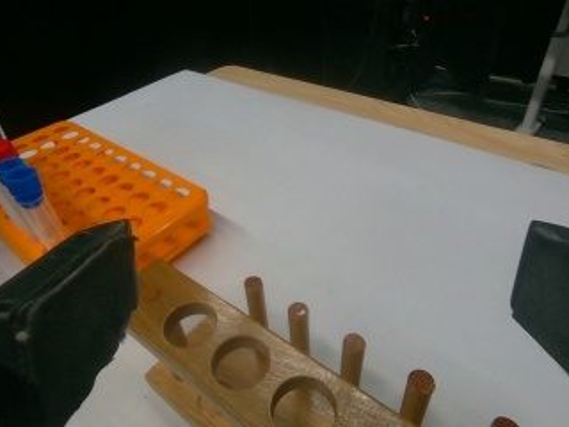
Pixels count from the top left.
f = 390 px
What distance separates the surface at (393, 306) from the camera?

26.3 cm

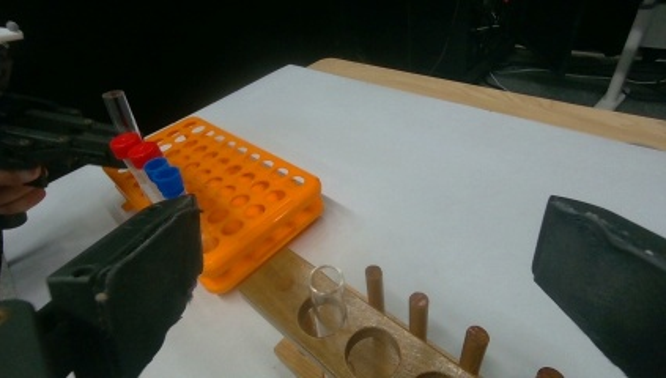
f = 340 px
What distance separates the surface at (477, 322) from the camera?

22.9 cm

